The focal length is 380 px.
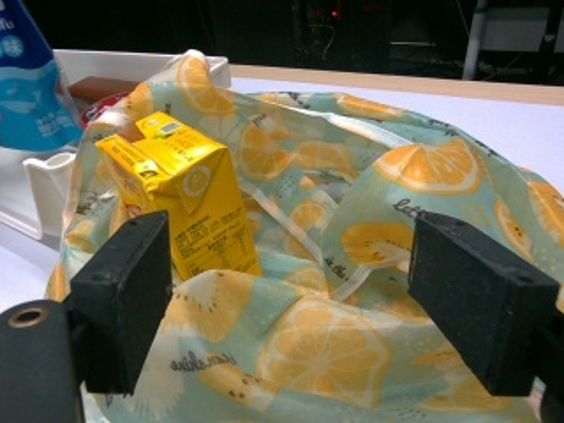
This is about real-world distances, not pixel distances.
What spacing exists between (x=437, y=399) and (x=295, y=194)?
14.9 cm

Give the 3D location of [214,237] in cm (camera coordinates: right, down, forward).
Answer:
(-3.3, 1.2, 18.4)

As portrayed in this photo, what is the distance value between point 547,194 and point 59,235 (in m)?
0.295

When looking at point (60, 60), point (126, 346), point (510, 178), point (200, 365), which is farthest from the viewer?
point (60, 60)

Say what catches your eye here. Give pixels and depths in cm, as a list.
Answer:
- yellow juice carton [187,200]: 16.4 cm
- orange-print cloth bag [342,344]: 12.8 cm

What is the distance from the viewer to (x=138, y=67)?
402mm

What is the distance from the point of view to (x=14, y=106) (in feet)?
1.094

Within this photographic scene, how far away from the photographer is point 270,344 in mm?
136

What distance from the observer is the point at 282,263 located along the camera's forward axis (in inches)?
9.62

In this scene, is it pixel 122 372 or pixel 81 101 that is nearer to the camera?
pixel 122 372

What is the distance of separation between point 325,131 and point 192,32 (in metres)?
1.480

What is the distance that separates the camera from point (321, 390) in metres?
0.128

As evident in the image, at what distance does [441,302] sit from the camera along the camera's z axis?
8.9 centimetres

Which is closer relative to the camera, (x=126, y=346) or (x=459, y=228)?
(x=126, y=346)

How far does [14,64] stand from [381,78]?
15.99 inches

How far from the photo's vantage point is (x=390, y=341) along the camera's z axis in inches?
4.98

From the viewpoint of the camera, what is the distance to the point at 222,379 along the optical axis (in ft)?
0.377

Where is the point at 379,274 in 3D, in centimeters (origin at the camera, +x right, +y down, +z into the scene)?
(3.7, 2.4, 14.7)
